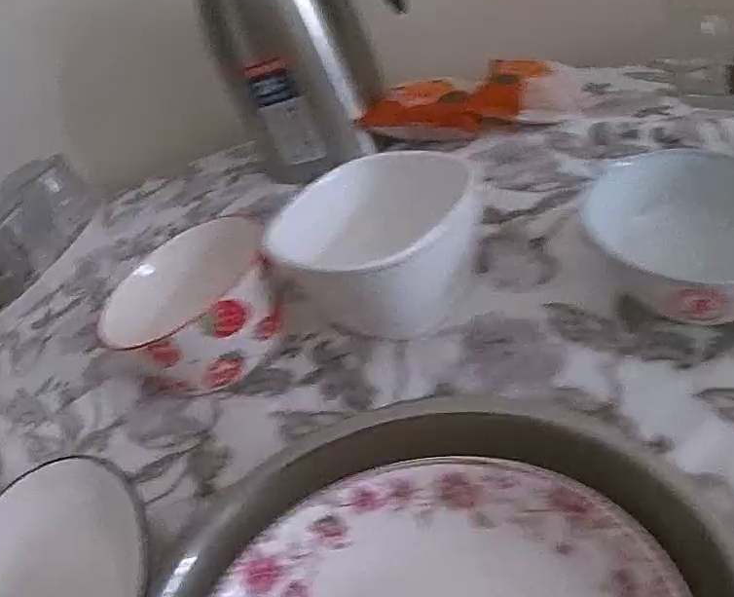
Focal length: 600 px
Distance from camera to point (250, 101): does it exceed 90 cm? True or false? false
